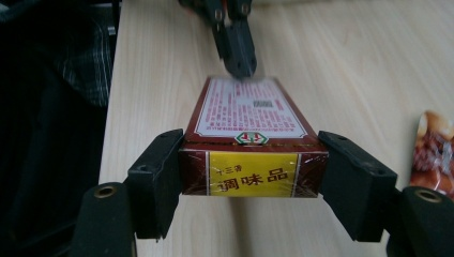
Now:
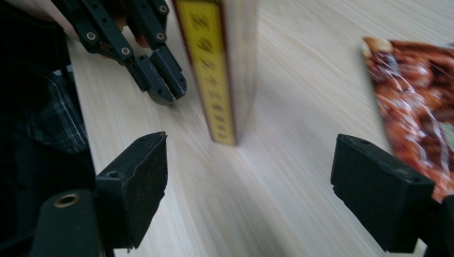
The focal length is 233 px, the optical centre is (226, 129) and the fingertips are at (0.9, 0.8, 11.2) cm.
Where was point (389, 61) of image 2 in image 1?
[443, 151]
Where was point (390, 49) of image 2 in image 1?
[451, 136]
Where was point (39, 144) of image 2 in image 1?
[68, 86]
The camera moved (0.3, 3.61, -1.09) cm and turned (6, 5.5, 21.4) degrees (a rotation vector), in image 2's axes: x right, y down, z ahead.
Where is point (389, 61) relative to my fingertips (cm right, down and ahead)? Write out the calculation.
Same point in image 1: (443, 151)
Lens distortion: small
Corrected for the turn = (443, 151) rotated by (-6, -5.5, -21.4) degrees = (403, 102)
Parallax in y = 102 - 61 = 41 px
Pixels from centre = 102 - 129 = -27 px
Depth = (focal length * move down - pixels from centre * move ahead) / parallax = (233 * 3.61 - (-27) * (-1.09)) / 41 = (841.13 - 29.43) / 41 = 811.7 / 41 = 19.8 cm
Right of the camera ~ 14.0 cm
Down from the camera ~ -5.8 cm
Offset = (right, down, depth) - fingertips = (14.0, -5.8, 19.8) - (0.9, 0.8, 11.2) = (13.1, -6.6, 8.6) cm
Is that point where the fingertips would close? no
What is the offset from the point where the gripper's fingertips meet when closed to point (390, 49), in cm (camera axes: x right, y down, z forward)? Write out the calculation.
Same point in image 1: (451, 136)
Lens distortion: small
Corrected for the turn = (451, 136) rotated by (-6, -5.5, -21.4) degrees = (403, 87)
Parallax in y = 87 - 49 = 38 px
Pixels from centre = 87 - 129 = -42 px
Depth = (focal length * move down - pixels from centre * move ahead) / parallax = (233 * 3.61 - (-42) * (-1.09)) / 38 = (841.13 - 45.78) / 38 = 795.35 / 38 = 20.9 cm
Right of the camera ~ 14.9 cm
Down from the camera ~ -7.2 cm
Offset = (right, down, depth) - fingertips = (14.9, -7.2, 20.9) - (0.9, 0.8, 11.2) = (14.0, -8.0, 9.7) cm
Is that point where the fingertips would close? no
